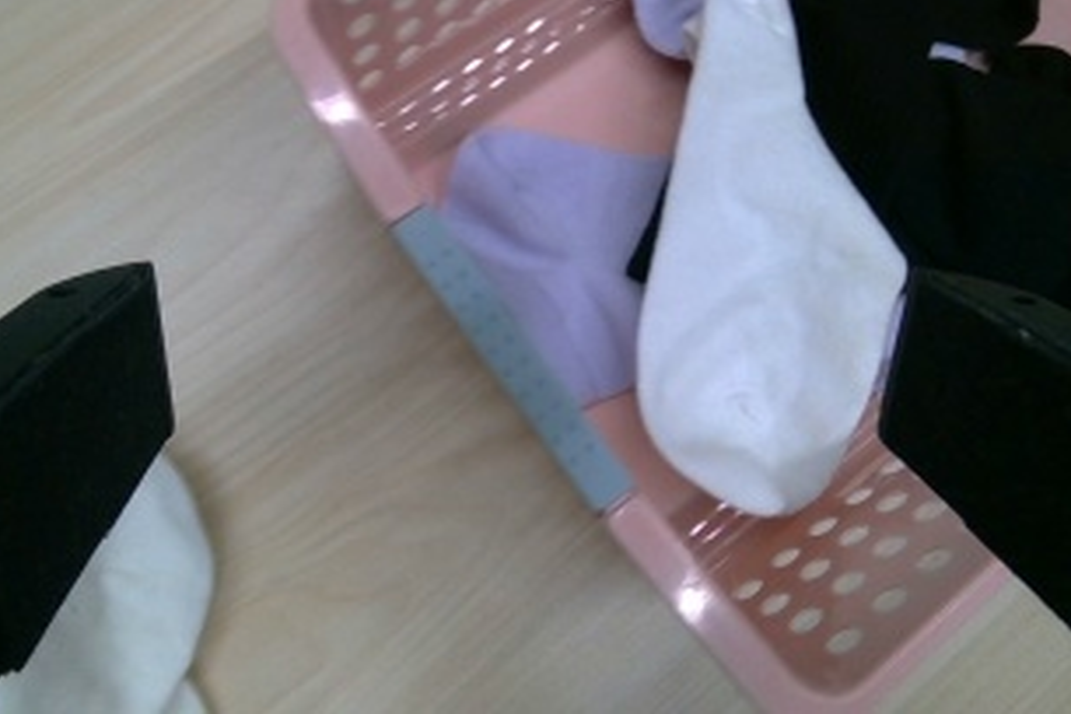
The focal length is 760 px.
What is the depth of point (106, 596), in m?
0.23
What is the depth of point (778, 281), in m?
0.24
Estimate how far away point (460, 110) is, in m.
0.26
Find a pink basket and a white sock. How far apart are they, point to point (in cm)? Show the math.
Pink basket: pixel (453, 22), depth ≈ 24.5 cm
White sock: pixel (778, 264), depth ≈ 24.1 cm
Difference in the image plane ≈ 13.0 cm
Depth difference = 24.5 - 24.1 = 0.4 cm
Straight-line distance = sqrt(difference in the image plane^2 + depth difference^2) = sqrt(13.0^2 + 0.4^2) = 13.0 cm
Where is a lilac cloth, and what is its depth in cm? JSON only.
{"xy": [547, 204], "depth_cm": 25.7}
